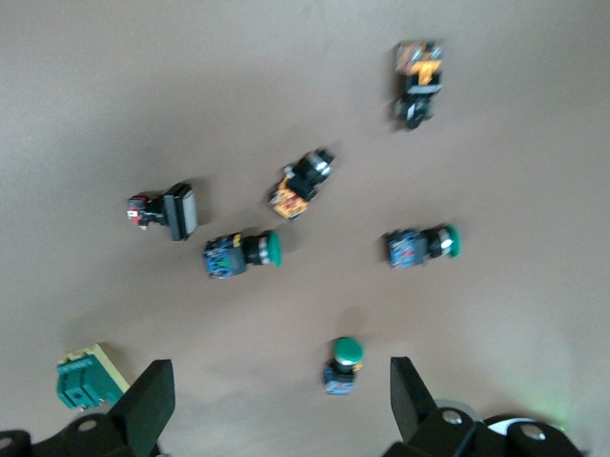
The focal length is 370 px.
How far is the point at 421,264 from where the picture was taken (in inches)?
16.31

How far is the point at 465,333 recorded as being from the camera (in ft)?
1.679

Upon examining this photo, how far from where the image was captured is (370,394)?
1.788ft

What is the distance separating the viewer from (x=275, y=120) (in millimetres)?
356

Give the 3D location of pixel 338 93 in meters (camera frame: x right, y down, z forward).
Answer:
(0.030, -0.130, 0.351)

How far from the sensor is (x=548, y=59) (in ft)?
1.180

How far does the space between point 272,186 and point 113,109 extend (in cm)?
16.3

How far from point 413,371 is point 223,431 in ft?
1.671

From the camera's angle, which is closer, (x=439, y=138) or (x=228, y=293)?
(x=439, y=138)

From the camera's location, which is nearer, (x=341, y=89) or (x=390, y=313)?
(x=341, y=89)

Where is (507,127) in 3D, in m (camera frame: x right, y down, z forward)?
(0.211, -0.109, 0.385)

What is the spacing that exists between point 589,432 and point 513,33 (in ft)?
2.287

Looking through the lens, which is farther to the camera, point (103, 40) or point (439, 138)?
point (439, 138)

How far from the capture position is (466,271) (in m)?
0.464

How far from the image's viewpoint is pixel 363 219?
414mm

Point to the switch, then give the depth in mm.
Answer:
(87, 377), 421 mm

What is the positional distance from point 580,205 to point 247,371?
1.541 feet

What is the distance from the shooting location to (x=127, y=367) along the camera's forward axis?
1.542 feet
